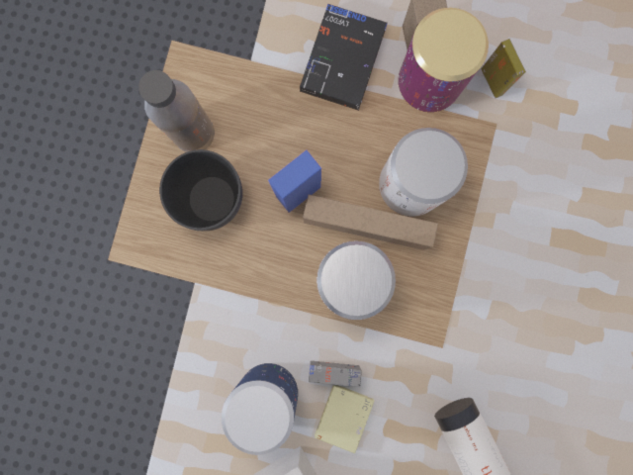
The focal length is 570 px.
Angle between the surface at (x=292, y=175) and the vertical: 90°
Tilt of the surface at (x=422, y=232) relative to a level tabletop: 0°
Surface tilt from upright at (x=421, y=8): 90°
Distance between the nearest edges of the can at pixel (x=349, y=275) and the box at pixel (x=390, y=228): 1.5cm
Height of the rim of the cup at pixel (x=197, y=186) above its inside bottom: 6.6cm
